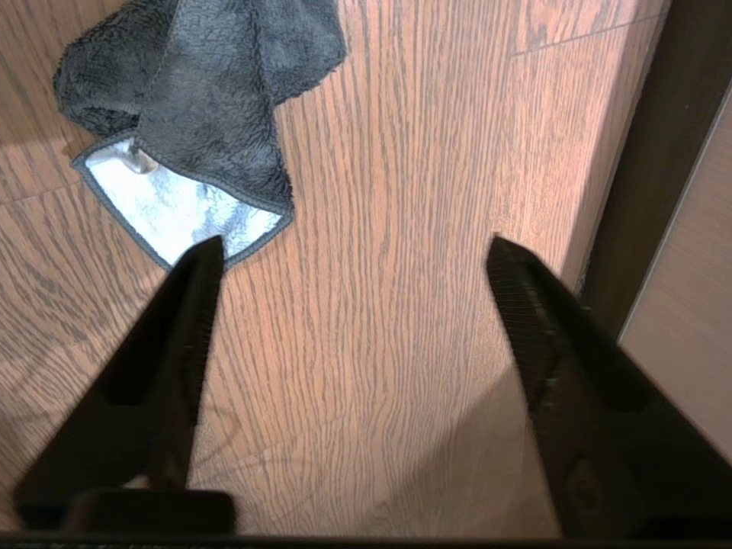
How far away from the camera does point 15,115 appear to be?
0.658 feet

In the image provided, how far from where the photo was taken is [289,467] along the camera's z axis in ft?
1.54

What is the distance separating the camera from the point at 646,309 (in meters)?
0.43

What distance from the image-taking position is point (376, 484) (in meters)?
0.57

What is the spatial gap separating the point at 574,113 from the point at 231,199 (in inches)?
10.12

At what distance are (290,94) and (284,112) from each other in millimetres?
49

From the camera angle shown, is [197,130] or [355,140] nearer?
[197,130]

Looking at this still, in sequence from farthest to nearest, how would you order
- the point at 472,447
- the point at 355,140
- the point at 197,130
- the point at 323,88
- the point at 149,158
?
1. the point at 472,447
2. the point at 355,140
3. the point at 323,88
4. the point at 149,158
5. the point at 197,130

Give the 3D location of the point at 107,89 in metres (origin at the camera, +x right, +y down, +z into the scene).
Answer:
(-0.105, -0.076, 0.190)

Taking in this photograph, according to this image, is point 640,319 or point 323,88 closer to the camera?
point 323,88

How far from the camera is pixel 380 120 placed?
11.56 inches

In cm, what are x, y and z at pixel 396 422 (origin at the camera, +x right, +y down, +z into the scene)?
(2.9, 15.2, 51.2)

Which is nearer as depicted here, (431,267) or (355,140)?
(355,140)

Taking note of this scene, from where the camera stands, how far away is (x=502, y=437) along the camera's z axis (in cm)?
65.5

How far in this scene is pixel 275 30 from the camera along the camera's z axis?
196mm

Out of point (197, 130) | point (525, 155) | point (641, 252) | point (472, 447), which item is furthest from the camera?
point (472, 447)

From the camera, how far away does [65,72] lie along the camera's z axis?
7.58 inches

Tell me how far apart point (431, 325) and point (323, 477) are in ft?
0.68

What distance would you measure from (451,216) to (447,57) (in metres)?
0.12

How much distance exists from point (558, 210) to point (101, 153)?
34.4cm

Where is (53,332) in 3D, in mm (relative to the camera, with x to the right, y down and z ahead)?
(-181, 34, 268)

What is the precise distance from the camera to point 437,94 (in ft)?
0.98

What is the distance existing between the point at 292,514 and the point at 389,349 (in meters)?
0.24
